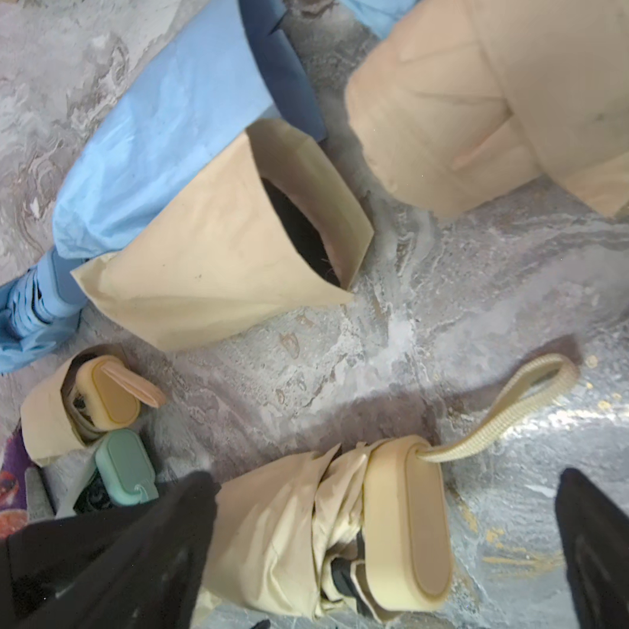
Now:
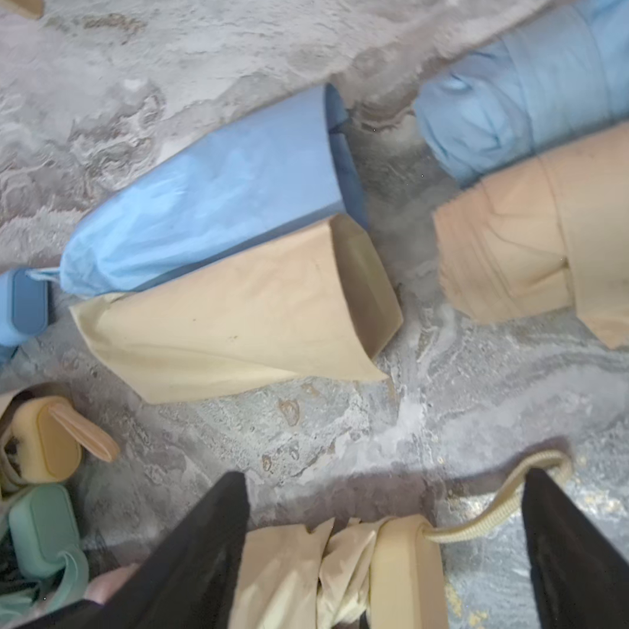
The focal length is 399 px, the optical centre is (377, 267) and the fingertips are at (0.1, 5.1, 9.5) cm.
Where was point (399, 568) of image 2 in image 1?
[388, 489]
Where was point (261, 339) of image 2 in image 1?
[220, 273]
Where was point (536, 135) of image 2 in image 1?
out of view
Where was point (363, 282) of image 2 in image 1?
[325, 196]
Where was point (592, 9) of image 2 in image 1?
out of view
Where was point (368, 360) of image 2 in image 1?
[322, 280]
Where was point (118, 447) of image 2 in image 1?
[164, 394]
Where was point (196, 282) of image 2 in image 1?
[157, 226]
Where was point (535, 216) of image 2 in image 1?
[449, 49]
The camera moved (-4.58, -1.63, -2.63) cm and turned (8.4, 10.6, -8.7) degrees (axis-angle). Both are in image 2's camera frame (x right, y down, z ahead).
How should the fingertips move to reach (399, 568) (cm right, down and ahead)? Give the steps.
Match in image 1: (388, 489)
Lens distortion: small
Corrected for the turn = (388, 489) rotated by (-8.4, -10.6, 8.7) degrees = (268, 572)
Shift in x = 268 - 399 = -131 px
Pixels from centre = 268 - 377 = -109 px
Depth = (focal length * move right - pixels from centre * move ahead) / shift = (399 * (-4.58) - (-109) * (-2.63)) / (-131) = (-1827.42 - 286.67) / (-131) = -2114.09 / (-131) = 16.1 cm
Right of the camera ≈ 0.9 cm
Down from the camera ≈ 11.3 cm
Offset = (right, down, depth) - fingertips = (0.9, 11.3, 16.1) - (0.1, 5.1, 9.5) = (0.8, 6.2, 6.6) cm
Between the fingers? no
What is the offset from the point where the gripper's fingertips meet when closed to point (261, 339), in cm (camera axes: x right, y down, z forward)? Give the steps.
Match in image 1: (220, 273)
Lens distortion: small
Corrected for the turn = (220, 273) rotated by (-8.4, -10.6, 8.7) degrees = (121, 303)
Shift in x = 121 - 261 = -140 px
Pixels from centre = 121 - 377 = -256 px
Depth = (focal length * move right - pixels from centre * move ahead) / shift = (399 * (-4.58) - (-256) * (-2.63)) / (-140) = (-1827.42 - 673.28) / (-140) = -2500.7 / (-140) = 17.9 cm
Right of the camera ≈ -5.2 cm
Down from the camera ≈ 3.0 cm
Offset = (right, down, depth) - fingertips = (-5.2, 3.0, 17.9) - (0.1, 5.1, 9.5) = (-5.3, -2.1, 8.4) cm
Between the fingers? no
